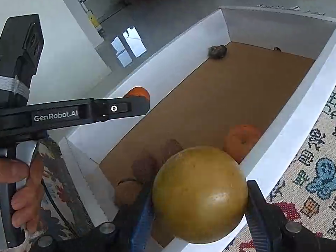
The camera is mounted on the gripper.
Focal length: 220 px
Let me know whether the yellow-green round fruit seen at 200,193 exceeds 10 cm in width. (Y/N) N
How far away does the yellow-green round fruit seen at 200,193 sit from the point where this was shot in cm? approx. 9.6 cm
